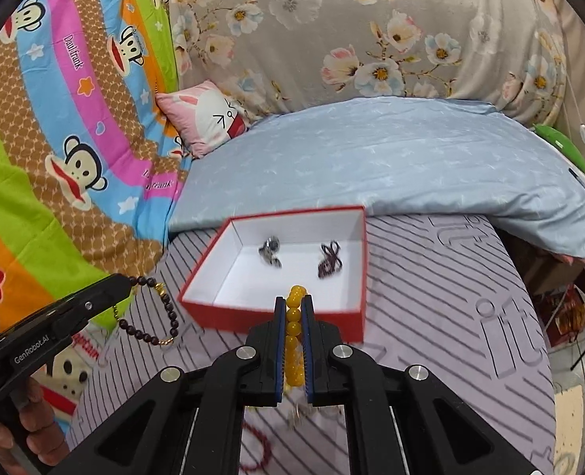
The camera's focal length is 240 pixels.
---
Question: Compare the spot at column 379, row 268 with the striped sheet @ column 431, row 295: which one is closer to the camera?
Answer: the striped sheet @ column 431, row 295

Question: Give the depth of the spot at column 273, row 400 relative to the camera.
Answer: 6.3 centimeters

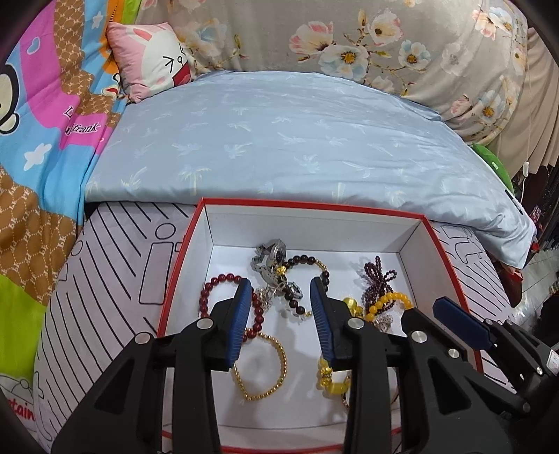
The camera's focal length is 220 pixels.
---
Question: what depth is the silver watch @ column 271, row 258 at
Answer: 19.7 centimeters

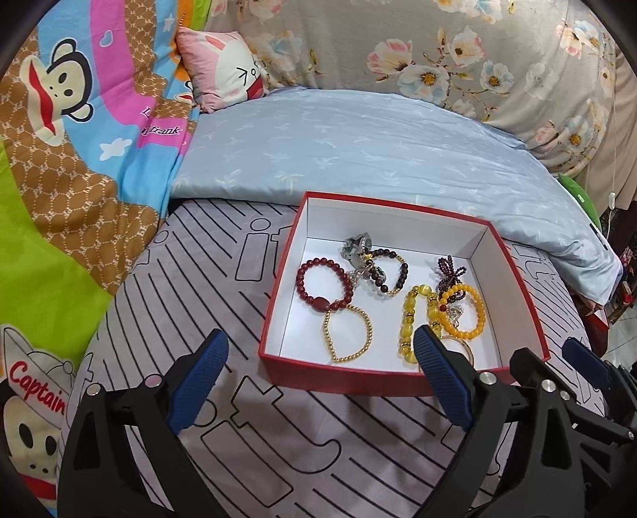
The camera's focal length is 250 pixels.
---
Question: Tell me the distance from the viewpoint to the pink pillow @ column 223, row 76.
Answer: 58.4 centimeters

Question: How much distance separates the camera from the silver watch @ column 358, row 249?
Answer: 26.5 centimeters

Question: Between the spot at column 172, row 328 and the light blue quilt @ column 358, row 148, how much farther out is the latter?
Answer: 22.9 centimeters

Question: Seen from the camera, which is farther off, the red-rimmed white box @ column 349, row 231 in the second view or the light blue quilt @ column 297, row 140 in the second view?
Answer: the light blue quilt

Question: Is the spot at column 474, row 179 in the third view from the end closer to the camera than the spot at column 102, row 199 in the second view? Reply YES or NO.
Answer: NO

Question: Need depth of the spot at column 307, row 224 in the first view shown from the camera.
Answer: 38.4 centimeters

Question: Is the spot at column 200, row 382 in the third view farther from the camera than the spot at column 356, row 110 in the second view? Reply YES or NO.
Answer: NO

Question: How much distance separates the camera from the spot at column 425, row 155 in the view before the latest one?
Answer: 39.7 centimeters

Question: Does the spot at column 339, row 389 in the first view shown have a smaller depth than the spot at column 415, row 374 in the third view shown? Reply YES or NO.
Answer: YES

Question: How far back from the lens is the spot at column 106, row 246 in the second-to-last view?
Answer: 19.9 centimeters

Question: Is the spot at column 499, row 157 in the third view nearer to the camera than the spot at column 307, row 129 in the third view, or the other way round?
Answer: the spot at column 307, row 129 in the third view

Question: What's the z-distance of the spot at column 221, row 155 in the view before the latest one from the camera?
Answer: 27.9 centimeters

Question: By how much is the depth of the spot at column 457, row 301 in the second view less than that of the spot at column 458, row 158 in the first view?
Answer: 32.7 centimeters

